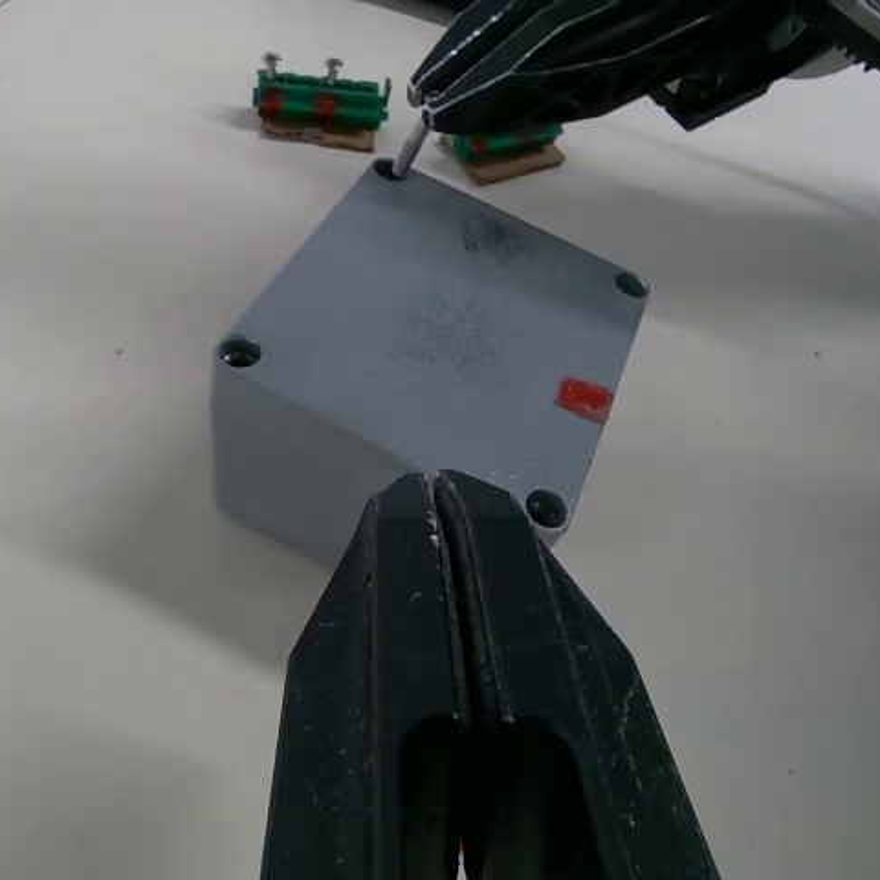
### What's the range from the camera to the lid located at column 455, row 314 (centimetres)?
15.1 centimetres.

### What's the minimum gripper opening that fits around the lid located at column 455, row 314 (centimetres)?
Roughly 7.1 centimetres.

